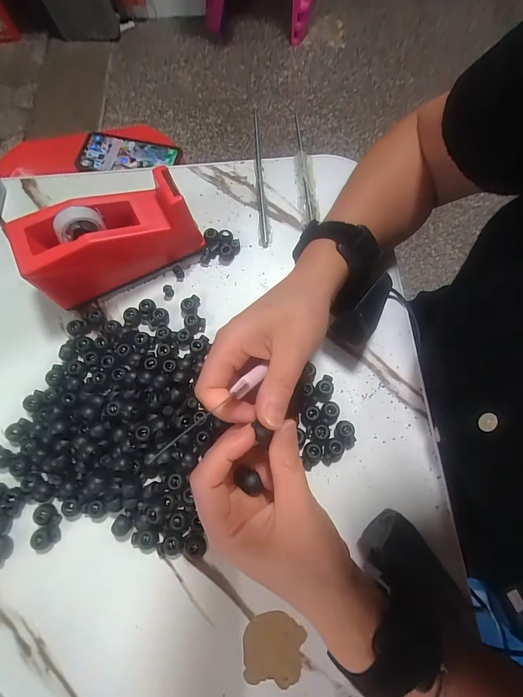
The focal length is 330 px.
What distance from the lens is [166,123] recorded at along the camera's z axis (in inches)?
50.68

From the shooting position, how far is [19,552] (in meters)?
0.261

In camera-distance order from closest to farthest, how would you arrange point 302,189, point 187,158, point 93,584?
1. point 93,584
2. point 302,189
3. point 187,158

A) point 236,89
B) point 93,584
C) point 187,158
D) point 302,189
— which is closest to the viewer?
point 93,584

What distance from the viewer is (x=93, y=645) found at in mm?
242

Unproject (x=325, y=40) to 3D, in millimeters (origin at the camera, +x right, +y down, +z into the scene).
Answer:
(303, -1448, 1563)

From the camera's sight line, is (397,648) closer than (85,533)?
Yes

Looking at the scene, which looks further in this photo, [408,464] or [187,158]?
[187,158]

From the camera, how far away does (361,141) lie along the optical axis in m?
1.342

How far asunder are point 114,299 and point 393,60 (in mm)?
1901

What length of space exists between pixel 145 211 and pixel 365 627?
33.8 centimetres

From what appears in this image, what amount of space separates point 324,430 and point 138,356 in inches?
6.87

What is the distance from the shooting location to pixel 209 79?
4.441 feet

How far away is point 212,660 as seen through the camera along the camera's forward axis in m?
0.236

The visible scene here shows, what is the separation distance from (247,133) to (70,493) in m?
1.435

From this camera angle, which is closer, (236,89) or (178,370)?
(178,370)

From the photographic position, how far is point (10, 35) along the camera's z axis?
1.294 metres

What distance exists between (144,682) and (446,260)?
127.8 cm

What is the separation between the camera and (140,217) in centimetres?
29.4

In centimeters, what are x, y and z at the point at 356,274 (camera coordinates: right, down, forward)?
(7.3, -5.7, 25.4)

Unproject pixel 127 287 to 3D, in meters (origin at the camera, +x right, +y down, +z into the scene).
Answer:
(-0.133, -0.061, 0.330)

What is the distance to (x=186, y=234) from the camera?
1.026 feet

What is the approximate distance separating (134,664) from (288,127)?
62.23 inches
